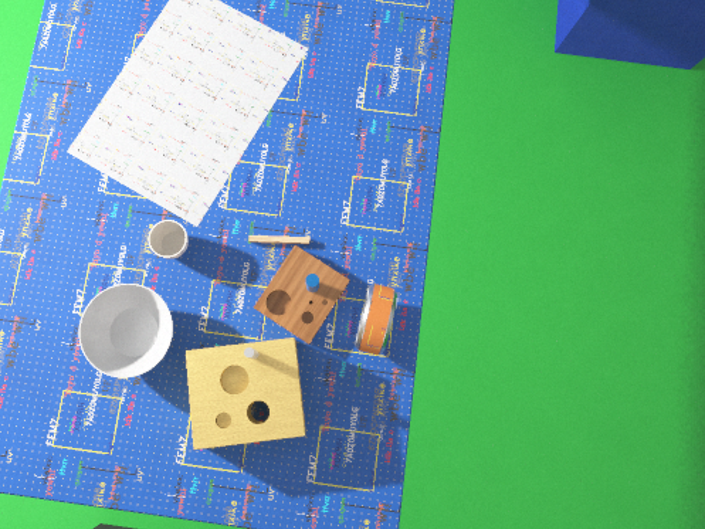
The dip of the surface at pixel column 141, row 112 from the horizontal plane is 0 deg.
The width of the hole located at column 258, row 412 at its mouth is 0.028 meters.
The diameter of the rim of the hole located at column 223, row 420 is 0.019 meters.
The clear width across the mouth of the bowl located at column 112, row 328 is 0.113 meters.
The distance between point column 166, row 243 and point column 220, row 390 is 0.213 meters.
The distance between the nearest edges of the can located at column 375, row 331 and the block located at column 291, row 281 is 0.027 meters.
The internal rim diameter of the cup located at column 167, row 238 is 0.046 meters.
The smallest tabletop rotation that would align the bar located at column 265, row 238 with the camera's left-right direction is 1 deg.
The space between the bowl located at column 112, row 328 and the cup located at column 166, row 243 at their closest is 0.042 meters.
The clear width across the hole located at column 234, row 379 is 0.035 meters.
